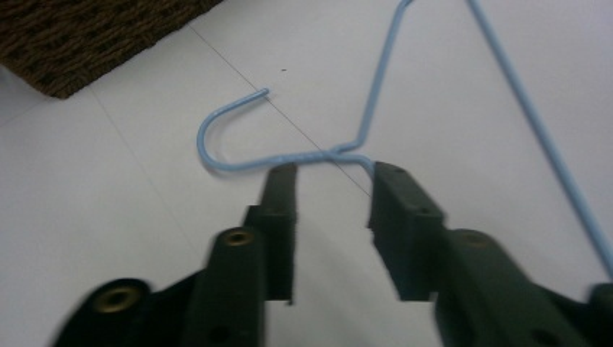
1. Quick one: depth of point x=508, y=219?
15.8 cm
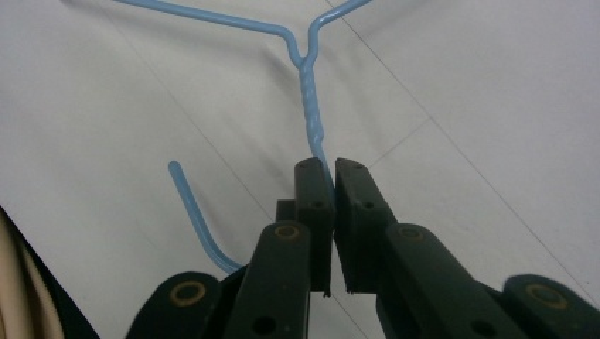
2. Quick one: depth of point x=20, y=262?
16.4 cm
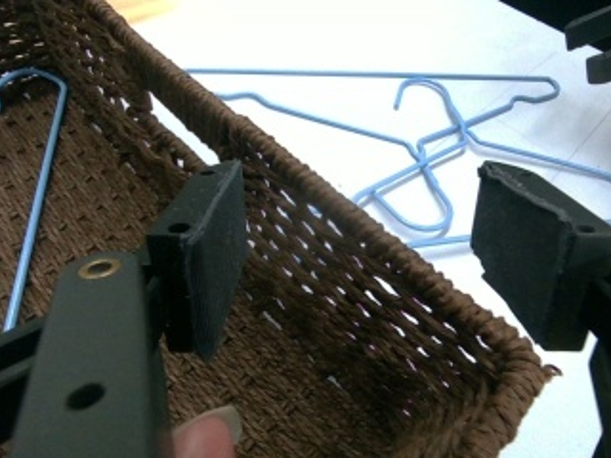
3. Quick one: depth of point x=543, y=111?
40.6 cm
